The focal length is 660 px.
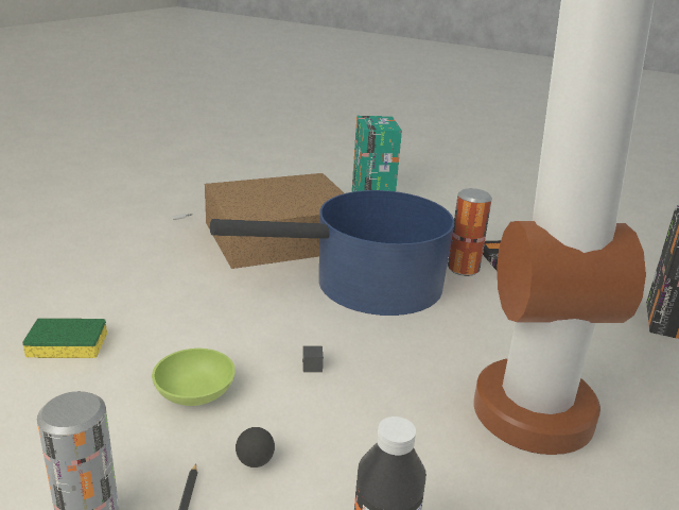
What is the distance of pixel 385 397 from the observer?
0.790 meters

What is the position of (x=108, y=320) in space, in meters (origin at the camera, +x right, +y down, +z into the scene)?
(-0.314, 0.089, 0.905)

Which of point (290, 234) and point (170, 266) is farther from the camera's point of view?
point (170, 266)

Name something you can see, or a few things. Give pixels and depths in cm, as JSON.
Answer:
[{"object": "box", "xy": [268, 206], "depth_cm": 108.9}, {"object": "bottle", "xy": [392, 470], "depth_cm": 52.3}, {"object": "can", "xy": [469, 231], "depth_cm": 103.6}, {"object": "ball", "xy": [255, 446], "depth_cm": 65.9}]

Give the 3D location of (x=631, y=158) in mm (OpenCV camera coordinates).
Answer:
(742, -244, 1689)

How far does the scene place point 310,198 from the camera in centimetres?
113.2

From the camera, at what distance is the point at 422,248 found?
3.000 feet

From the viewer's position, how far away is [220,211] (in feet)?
3.527

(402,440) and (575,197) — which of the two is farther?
(575,197)

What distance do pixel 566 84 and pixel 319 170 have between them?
905mm

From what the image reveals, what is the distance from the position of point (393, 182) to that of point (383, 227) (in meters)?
0.198

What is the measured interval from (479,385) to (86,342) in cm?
47.6

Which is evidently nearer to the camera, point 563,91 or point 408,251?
point 563,91

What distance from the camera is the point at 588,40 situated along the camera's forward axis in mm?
594

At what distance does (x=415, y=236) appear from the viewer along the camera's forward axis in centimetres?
108.8

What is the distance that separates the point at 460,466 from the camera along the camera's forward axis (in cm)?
69.6

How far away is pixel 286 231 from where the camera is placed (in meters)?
0.912

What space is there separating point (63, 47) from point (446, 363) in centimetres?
229.8
